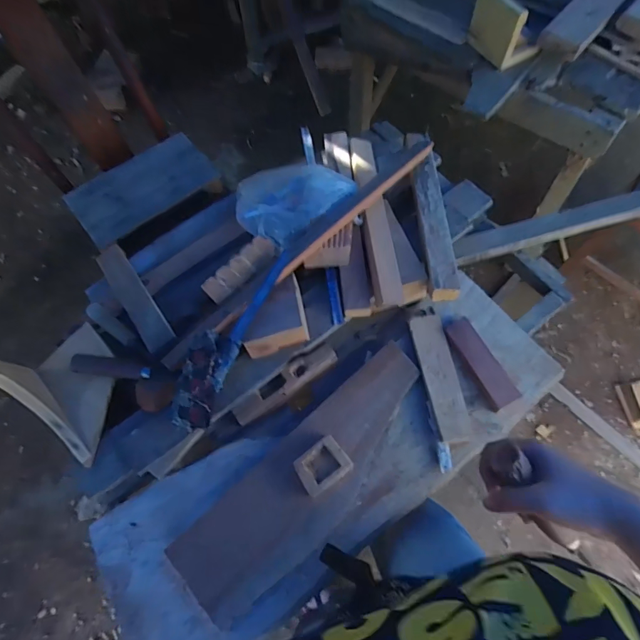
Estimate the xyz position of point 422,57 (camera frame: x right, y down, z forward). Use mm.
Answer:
(301, -770, 1257)

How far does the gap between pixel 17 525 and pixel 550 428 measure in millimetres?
1783

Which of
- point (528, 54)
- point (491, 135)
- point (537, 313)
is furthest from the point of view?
point (491, 135)

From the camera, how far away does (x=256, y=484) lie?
2.445ft

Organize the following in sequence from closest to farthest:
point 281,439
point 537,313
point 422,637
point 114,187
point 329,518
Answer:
point 422,637 → point 329,518 → point 281,439 → point 537,313 → point 114,187

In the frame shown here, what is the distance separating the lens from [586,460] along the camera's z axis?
1.380 metres

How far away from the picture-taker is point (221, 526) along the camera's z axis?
2.353 feet

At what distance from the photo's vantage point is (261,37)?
2.302m

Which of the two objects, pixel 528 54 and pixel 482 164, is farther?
pixel 482 164

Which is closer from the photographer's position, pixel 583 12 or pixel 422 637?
pixel 422 637

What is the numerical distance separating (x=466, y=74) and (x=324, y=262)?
0.780 metres

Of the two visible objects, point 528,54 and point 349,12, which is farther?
point 349,12

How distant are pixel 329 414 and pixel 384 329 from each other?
0.669ft

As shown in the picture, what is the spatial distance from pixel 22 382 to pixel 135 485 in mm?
253

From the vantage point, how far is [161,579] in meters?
0.679

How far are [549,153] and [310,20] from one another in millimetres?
1354

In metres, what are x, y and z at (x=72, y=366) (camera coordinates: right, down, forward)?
(-0.422, 0.080, 0.731)

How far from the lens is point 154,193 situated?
1.208m

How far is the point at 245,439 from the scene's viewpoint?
2.597 feet

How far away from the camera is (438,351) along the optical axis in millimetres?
818

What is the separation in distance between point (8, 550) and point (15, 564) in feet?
0.174

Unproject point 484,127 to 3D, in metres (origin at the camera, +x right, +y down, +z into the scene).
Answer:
(0.743, -0.871, 1.935)

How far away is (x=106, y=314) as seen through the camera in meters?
0.813
